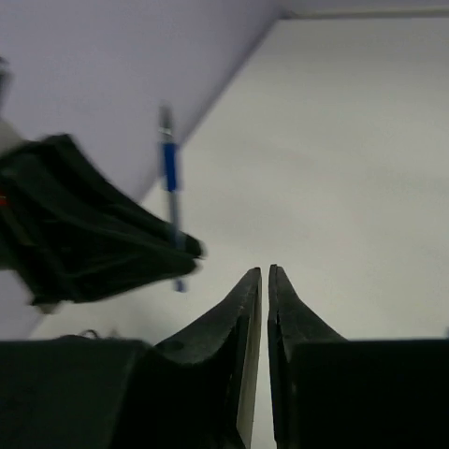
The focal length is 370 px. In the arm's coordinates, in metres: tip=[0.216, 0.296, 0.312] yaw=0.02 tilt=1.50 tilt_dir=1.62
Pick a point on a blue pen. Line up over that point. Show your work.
Blue pen: pixel (169, 149)
Going straight down, the gripper lands at: (406, 399)
Offset right in the picture ≈ -0.057 m
Offset up in the picture ≈ 0.089 m
Picture right, in the arm's axes = (cos(yaw), sin(yaw)) = (cos(0.02), sin(0.02)) = (1.000, 0.020)
Picture up, in the arm's axes = (-sin(yaw), cos(yaw)) = (-0.020, 1.000)
Move = offset right * picture right + offset up * picture up = -0.057 * (1.000, 0.020) + 0.089 * (-0.020, 1.000) = (-0.059, 0.088) m
Target = tip + move = (0.216, 0.296) + (-0.059, 0.088) = (0.157, 0.384) m
Length of the move = sqrt((-0.059)^2 + 0.088^2) = 0.106 m
Lined up already (within 0.02 m)? 0.106 >= 0.02, so no
